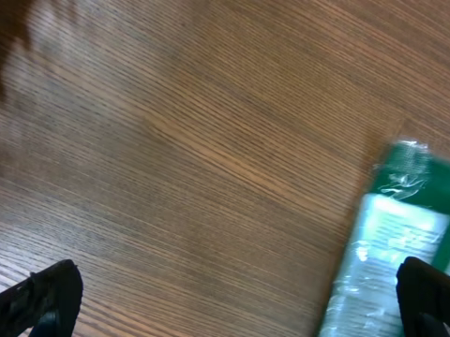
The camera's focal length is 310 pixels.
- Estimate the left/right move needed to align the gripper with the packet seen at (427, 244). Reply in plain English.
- For the fingers to line up with the packet seen at (427, 244), the hand should shift 0.143 m to the right.
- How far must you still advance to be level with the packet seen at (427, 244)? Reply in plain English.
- Along the gripper's pointing direction, the packet seen at (427, 244) lies ahead of the fingertips by 0.111 m.
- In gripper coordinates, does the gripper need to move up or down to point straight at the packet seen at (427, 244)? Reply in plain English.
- In the gripper's frame, pointing straight at the packet seen at (427, 244) requires the gripper to move down.
